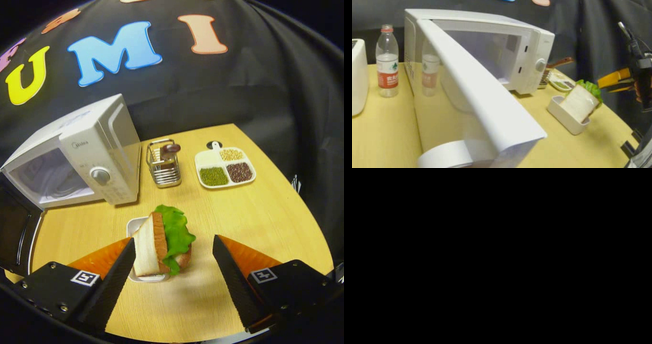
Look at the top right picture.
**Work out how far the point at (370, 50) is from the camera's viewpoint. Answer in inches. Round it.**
23 inches

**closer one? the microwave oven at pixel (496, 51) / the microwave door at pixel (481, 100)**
the microwave door

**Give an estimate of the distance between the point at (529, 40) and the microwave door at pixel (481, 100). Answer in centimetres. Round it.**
51 centimetres

